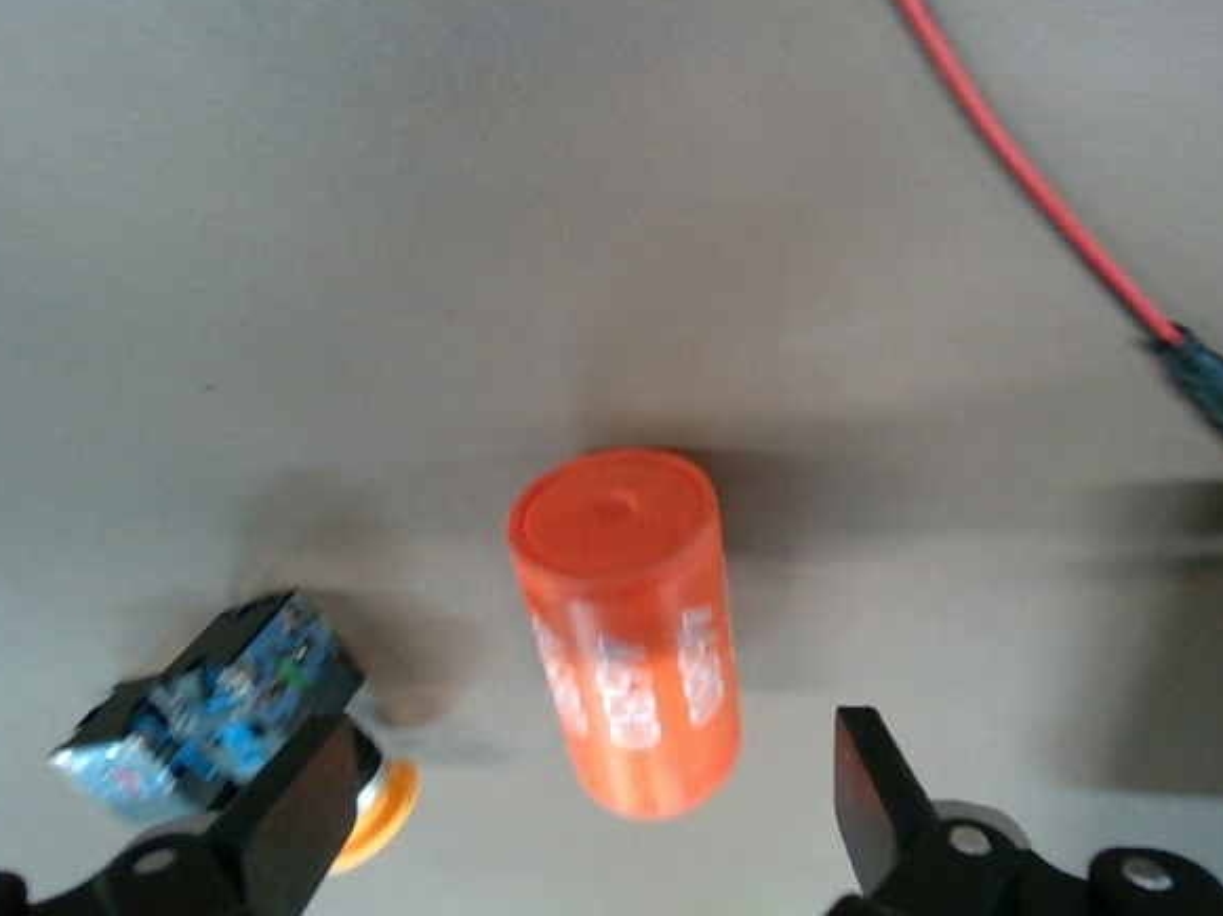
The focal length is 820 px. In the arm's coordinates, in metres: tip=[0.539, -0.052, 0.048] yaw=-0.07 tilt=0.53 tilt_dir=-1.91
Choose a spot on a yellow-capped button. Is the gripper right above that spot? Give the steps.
Yellow-capped button: at (226, 717)
Where the gripper would land: (609, 684)
Offset right in the image ≈ -0.108 m
Offset up in the image ≈ -0.042 m
Image right, in the arm's axes = (cos(yaw), sin(yaw)) = (cos(-0.07), sin(-0.07)) = (0.998, -0.070)
Image up, in the arm's axes = (-sin(yaw), cos(yaw)) = (0.070, 0.998)
Move = offset right × image right + offset up × image up = -0.108 × (0.998, -0.070) + (-0.042) × (0.070, 0.998) = (-0.111, -0.034) m
Target = tip + move = (0.539, -0.052) + (-0.111, -0.034) = (0.428, -0.086) m
Length of the move = √((-0.111)² + (-0.034)²) = 0.116 m
Lined up (within 0.02 m)? 0.116 ≥ 0.02, so no
